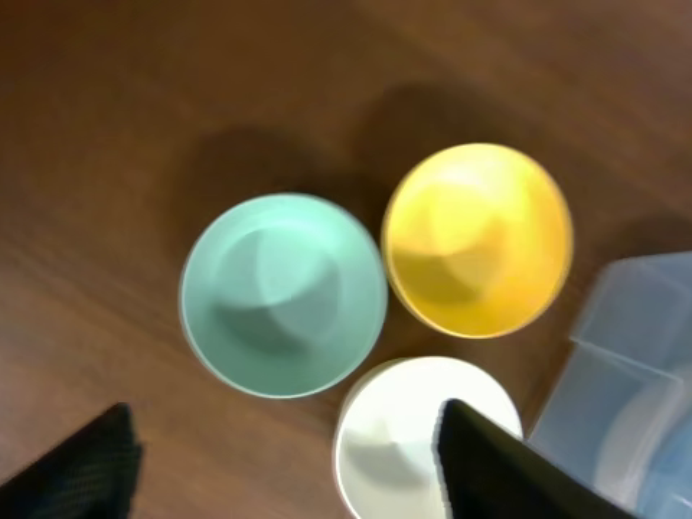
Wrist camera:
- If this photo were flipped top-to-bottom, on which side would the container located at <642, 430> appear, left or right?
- right
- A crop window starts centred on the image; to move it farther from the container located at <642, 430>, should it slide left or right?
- left
